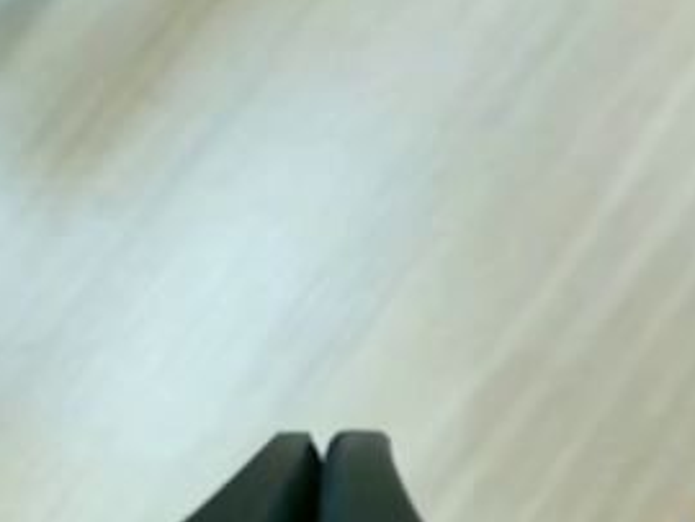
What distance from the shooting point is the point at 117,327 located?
0.23 meters

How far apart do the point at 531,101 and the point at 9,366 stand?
13.1cm

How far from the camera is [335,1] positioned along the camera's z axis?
0.740 feet

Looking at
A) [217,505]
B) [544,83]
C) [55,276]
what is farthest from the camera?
[55,276]

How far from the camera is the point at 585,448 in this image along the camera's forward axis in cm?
19.3

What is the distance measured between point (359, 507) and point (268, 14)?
157mm

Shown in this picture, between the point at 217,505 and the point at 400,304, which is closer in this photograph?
the point at 217,505

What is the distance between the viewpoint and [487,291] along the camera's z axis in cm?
20.4

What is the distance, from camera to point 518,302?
0.20 metres

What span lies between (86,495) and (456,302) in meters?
0.09

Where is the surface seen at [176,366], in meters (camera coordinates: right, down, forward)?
(-0.036, 0.023, 0.222)

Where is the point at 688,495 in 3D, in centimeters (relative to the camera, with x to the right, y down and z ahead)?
(6.4, 4.4, 18.5)

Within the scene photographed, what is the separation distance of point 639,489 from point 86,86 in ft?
0.51

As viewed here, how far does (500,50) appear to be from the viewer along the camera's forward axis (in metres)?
0.21

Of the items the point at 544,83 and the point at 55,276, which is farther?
the point at 55,276

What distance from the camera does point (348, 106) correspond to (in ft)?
0.72

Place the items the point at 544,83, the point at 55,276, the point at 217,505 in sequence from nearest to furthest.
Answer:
the point at 217,505, the point at 544,83, the point at 55,276

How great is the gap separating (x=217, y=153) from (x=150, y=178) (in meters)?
0.02

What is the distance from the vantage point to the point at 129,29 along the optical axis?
0.790ft

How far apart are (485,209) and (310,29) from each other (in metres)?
0.06

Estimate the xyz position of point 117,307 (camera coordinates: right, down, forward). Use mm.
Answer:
(-50, 10, 228)

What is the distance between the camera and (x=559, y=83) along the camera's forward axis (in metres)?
0.21
